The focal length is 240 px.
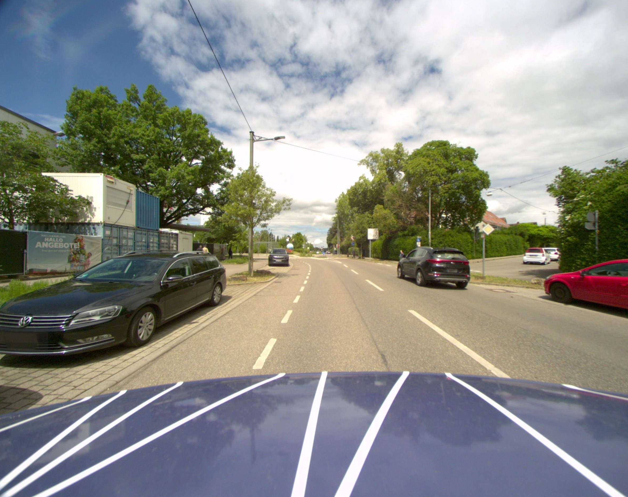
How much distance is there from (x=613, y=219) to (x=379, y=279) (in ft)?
31.4

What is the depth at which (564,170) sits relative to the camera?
462 inches

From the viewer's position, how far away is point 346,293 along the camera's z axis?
899 cm

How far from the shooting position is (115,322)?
3.63m

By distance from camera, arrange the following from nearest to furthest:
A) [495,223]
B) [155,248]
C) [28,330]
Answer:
[28,330] < [155,248] < [495,223]

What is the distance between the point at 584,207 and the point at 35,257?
2404cm

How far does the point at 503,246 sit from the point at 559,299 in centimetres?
3600

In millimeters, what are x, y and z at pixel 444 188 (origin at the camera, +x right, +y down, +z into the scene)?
(15301, -6892, 27434)

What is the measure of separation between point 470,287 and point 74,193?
20146mm

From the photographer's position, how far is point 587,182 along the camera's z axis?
10.8 m

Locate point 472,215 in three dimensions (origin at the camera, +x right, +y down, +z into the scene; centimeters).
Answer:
(1959, -406, 2880)

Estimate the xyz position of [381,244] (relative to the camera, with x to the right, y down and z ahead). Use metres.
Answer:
(11.53, -0.66, 39.87)

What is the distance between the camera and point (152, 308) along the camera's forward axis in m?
4.32

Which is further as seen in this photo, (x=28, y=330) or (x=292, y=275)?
(x=292, y=275)

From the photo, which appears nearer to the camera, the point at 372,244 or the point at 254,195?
the point at 254,195

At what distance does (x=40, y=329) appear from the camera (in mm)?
3185

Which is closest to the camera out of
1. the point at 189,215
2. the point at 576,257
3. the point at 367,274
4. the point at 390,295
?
the point at 390,295

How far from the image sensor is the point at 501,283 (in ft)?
35.1

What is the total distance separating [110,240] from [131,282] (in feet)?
40.8

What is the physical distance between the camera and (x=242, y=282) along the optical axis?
436 inches

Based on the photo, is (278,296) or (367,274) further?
(367,274)

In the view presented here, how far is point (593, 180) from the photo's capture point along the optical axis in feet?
35.9

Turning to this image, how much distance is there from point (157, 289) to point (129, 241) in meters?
15.0
